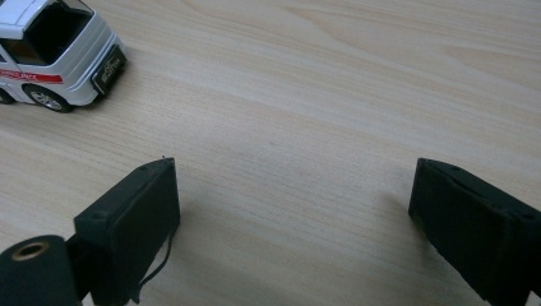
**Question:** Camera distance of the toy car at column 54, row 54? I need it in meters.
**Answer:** 0.102 meters or so.

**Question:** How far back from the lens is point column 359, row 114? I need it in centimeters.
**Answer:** The depth is 12.4 centimeters.

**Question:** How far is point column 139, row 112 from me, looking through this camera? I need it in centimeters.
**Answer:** Its depth is about 12.3 centimeters.

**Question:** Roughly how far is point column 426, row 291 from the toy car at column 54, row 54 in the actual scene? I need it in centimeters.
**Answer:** Somewhere around 15.6 centimeters.

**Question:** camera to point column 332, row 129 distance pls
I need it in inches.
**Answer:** It's 4.7 inches away.

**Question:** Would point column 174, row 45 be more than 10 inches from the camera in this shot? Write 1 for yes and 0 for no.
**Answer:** 0

